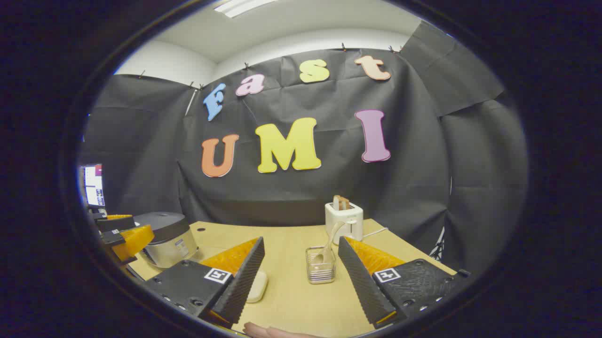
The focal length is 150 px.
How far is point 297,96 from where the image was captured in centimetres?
77.4

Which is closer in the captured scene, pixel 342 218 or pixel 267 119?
pixel 342 218

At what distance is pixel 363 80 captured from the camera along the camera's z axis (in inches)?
25.41

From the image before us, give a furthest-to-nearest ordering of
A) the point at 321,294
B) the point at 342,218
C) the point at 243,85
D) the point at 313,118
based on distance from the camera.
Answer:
the point at 243,85, the point at 313,118, the point at 342,218, the point at 321,294

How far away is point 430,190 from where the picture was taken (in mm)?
600

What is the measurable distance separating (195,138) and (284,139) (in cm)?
73.5

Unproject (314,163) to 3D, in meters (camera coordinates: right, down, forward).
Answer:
(0.081, -0.114, 0.765)

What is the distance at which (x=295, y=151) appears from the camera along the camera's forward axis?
78.6 cm

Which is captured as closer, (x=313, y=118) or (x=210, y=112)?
(x=313, y=118)

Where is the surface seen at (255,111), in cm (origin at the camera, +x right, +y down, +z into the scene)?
(-26.9, -51.4, 84.5)

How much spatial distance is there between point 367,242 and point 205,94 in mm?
1627

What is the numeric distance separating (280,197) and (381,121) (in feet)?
2.288

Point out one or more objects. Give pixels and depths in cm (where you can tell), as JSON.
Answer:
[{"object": "wire holder", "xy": [321, 266]}, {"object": "spoon", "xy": [329, 243]}, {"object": "toaster", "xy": [334, 216], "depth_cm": 54.5}]

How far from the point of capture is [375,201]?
750mm

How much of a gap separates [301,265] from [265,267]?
12.4 cm

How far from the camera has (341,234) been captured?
20.83 inches

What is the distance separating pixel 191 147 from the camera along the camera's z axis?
94.4 cm

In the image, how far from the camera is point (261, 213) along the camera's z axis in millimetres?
846
